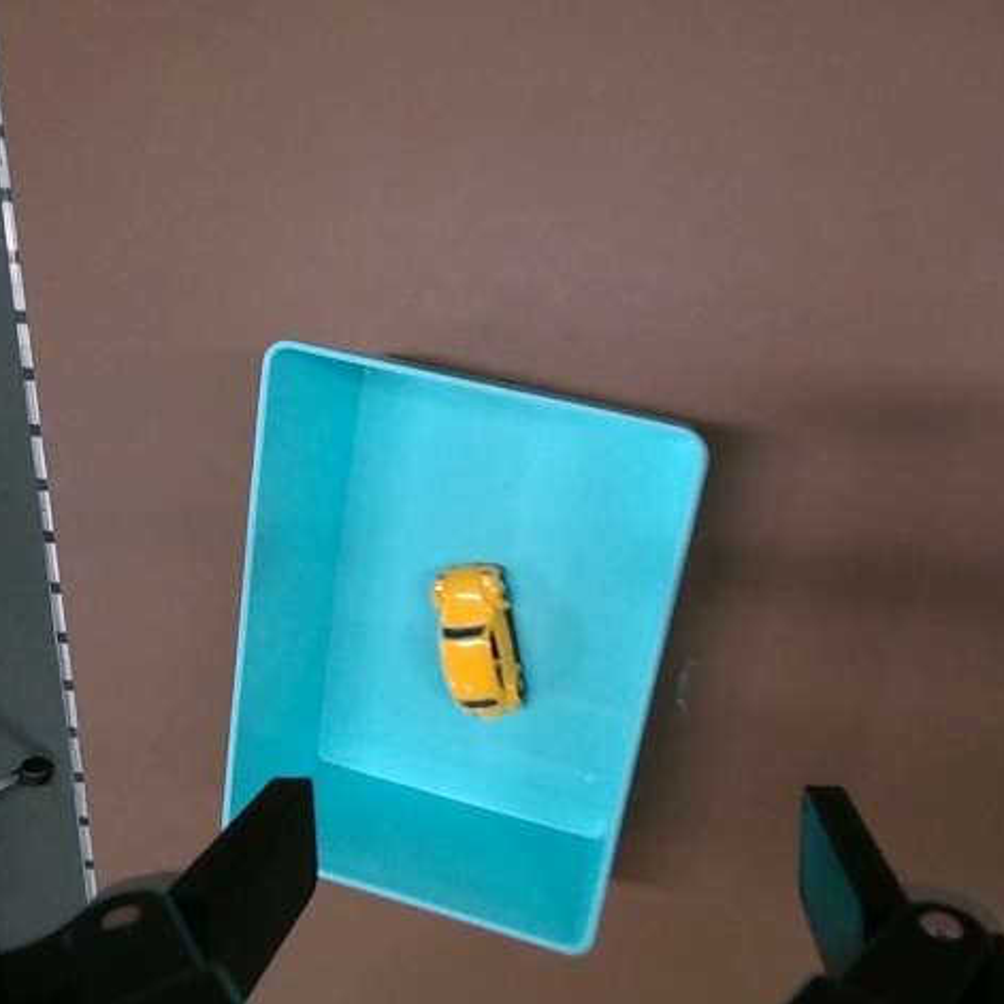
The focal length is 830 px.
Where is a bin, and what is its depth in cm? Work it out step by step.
Pixel: (299, 553)
Edge pixels: (375, 892), (492, 385)
Apparent span = sqrt((492 - 375)**2 + (892 - 385)**2) = 520 px
Real span ~ 32.2 cm
Distance = focal length * real span / apparent span = 830 * 32.2 / 520 = 51.4 cm
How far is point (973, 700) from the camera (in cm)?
51.8
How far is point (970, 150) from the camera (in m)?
0.453
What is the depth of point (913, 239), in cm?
46.7
